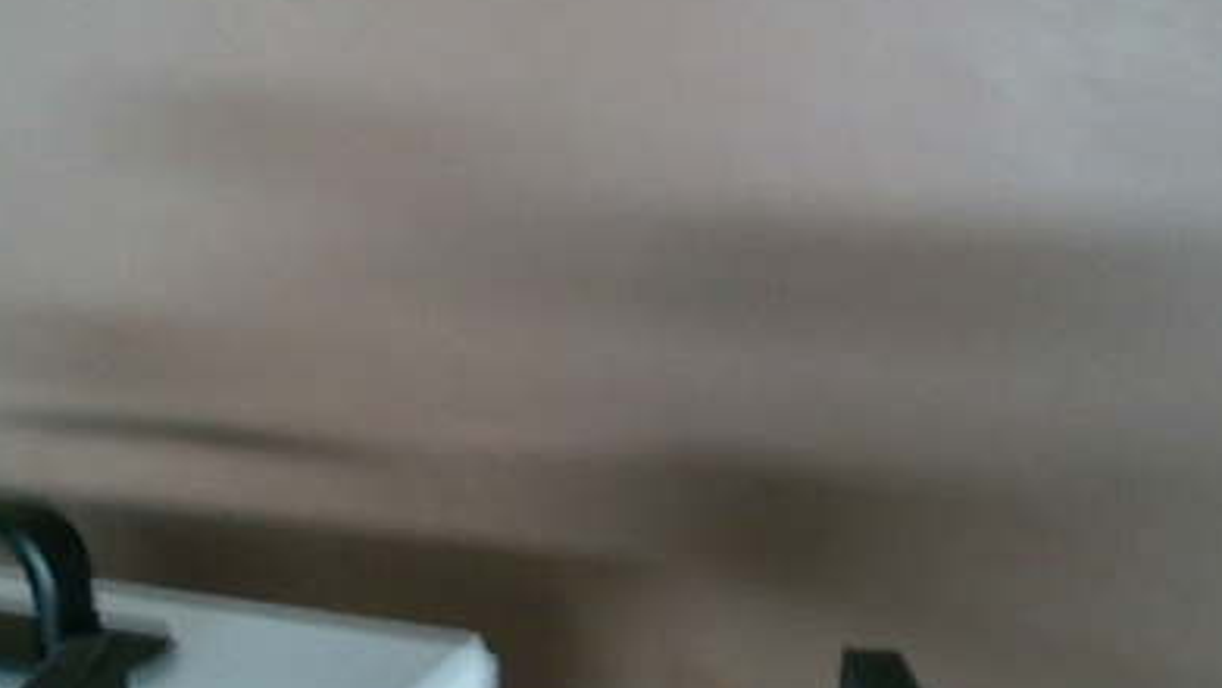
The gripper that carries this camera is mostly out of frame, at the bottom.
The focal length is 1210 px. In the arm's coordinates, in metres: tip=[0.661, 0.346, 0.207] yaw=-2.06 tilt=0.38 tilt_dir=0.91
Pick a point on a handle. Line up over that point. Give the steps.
Handle: at (26, 526)
Where the gripper would land: (784, 403)
Gap right in the image ≈ -0.134 m
Gap up in the image ≈ -0.007 m
Image right, in the arm's axes = (cos(yaw), sin(yaw)) = (cos(-2.06), sin(-2.06)) = (-0.470, -0.883)
Image up, in the arm's axes = (-sin(yaw), cos(yaw)) = (0.883, -0.470)
Move = gap right × image right + gap up × image up = -0.134 × (-0.470, -0.883) + (-0.007) × (0.883, -0.470) = (0.057, 0.122) m
Goal = tip + move = (0.661, 0.346) + (0.057, 0.122) = (0.718, 0.468) m
Distance to move = √(0.057² + 0.122²) = 0.135 m
Lined up before moving (within 0.02 m)? 0.135 ≥ 0.02, so no
